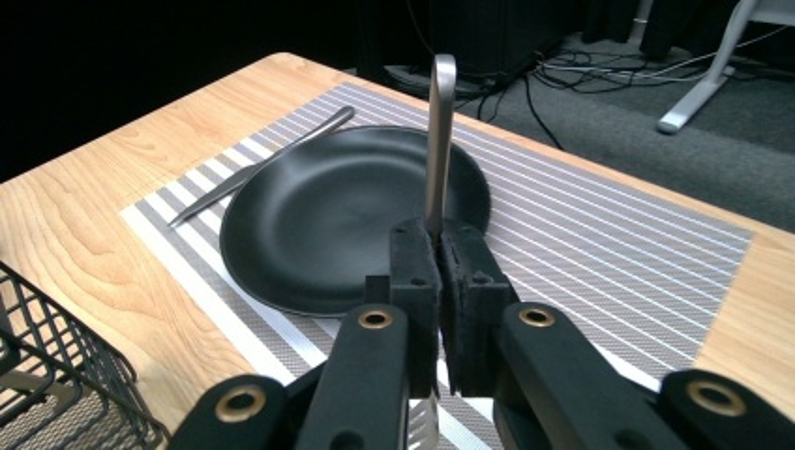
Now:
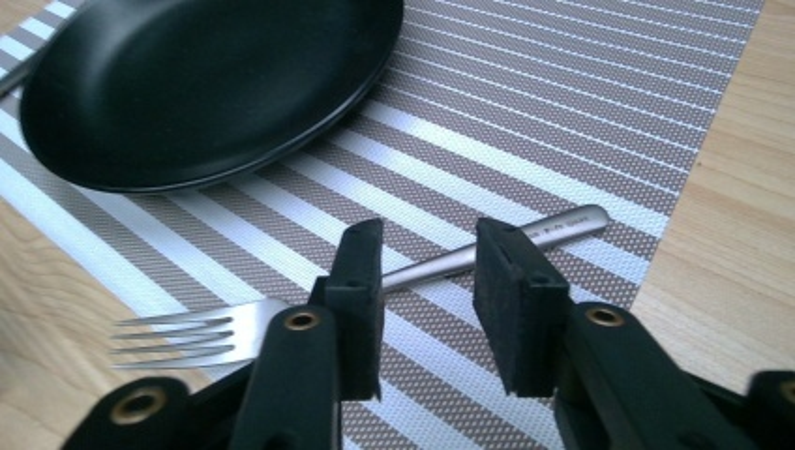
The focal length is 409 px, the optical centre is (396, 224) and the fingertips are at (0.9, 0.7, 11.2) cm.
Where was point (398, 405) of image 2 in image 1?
out of view
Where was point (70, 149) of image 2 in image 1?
[248, 267]
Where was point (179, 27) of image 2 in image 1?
[326, 187]
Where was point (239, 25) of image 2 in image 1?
[367, 192]
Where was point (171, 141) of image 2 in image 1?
[316, 275]
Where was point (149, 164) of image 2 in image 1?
[302, 291]
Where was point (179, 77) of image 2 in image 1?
[324, 225]
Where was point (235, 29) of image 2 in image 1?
[365, 194]
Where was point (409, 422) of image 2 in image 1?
out of view
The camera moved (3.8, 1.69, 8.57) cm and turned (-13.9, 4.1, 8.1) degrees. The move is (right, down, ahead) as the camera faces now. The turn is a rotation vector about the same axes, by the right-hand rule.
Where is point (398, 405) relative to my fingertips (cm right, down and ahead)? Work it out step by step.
Same point in image 1: out of view, so can't triangulate
Estimated depth ≈ 14.3 cm
Right of the camera = (x - centre x) * depth / focal length = (398 - 396) * 14.3 / 409 = 0.1 cm
Down from the camera = (y - centre y) * depth / focal length = (405 - 224) * 14.3 / 409 = 6.3 cm
Offset = (right, down, depth) - fingertips = (0.1, 6.3, 14.3) - (0.9, 0.7, 11.2) = (-0.8, 5.6, 3.1) cm
If I closed now, would that point be between the fingertips? no
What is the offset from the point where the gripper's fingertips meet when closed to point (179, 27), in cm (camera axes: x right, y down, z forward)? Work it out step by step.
Same point in image 1: (326, 187)
Lens distortion: small
Without the rotation = (326, 187) rotated by (13.9, -4.1, -8.1) degrees = (279, 95)
Parallax in x = 279 - 179 = 100 px
Pixels from centre = 279 - 396 = -117 px
Depth = (focal length * move right - pixels from centre * move ahead) / parallax = (409 * 3.8 - (-117) * 8.57) / 100 = (1554.2 - (-1002.69)) / 100 = 2556.89 / 100 = 25.6 cm
Right of the camera ≈ -13.8 cm
Down from the camera ≈ -12.5 cm
Offset = (right, down, depth) - fingertips = (-13.8, -12.5, 25.6) - (0.9, 0.7, 11.2) = (-14.7, -13.2, 14.4) cm
If I closed now, would that point be between the fingertips? no
